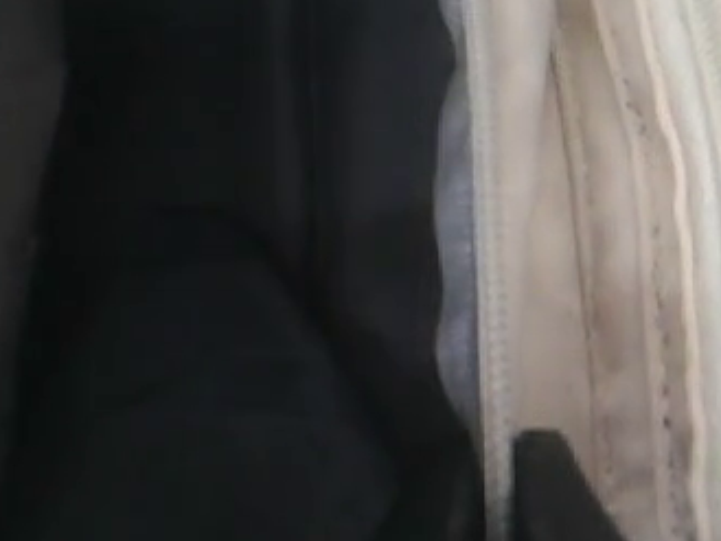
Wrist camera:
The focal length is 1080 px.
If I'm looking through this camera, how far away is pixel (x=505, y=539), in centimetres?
10.1 cm
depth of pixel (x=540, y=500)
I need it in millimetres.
98 mm
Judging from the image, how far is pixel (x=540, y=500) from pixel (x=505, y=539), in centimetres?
0.6 cm
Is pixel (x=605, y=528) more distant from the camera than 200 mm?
nope
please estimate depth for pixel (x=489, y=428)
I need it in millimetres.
110 mm
